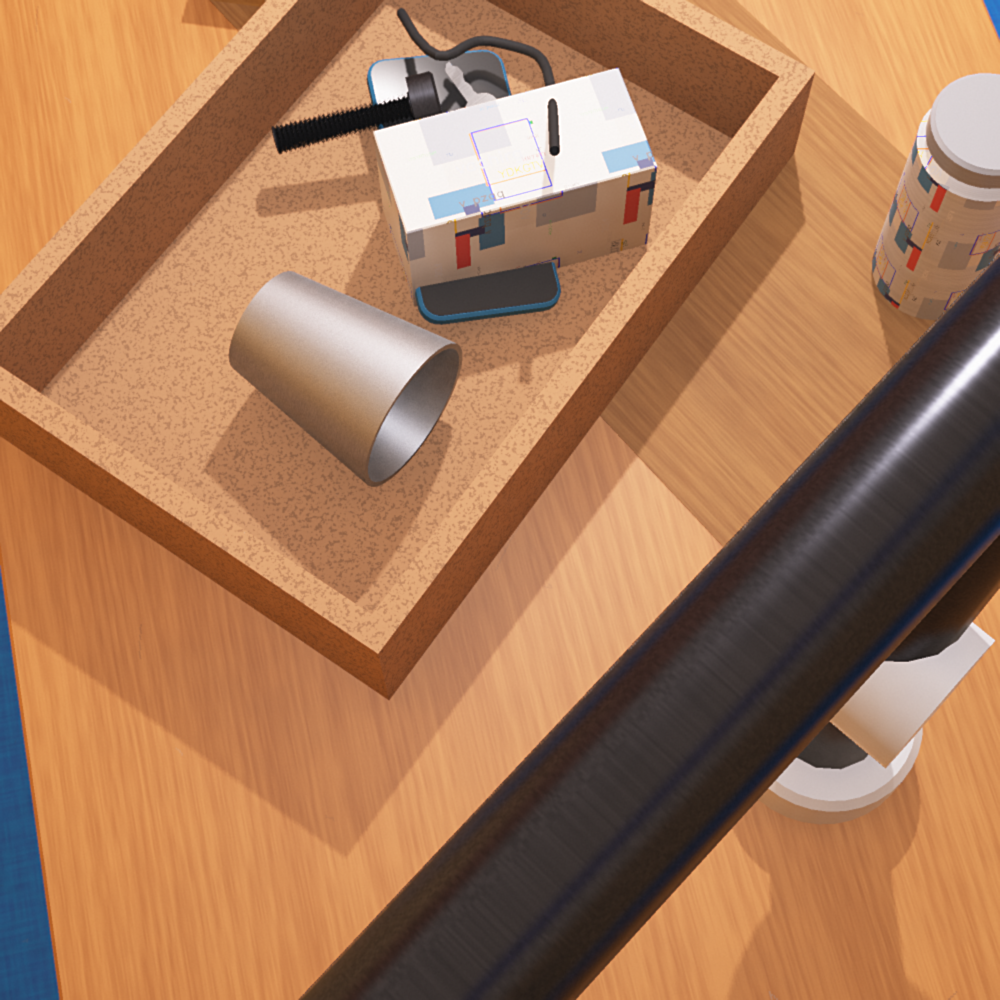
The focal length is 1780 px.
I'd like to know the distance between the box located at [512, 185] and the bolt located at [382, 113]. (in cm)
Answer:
Roughly 10.0cm.
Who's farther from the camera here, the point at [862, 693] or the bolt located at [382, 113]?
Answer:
That would be the bolt located at [382, 113].
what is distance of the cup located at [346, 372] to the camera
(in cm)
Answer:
The depth is 84.8cm.
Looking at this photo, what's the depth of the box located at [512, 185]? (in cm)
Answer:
It's roughly 88.7cm from the lens.
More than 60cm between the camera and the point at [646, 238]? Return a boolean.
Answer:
true
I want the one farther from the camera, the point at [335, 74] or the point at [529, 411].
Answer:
the point at [335, 74]
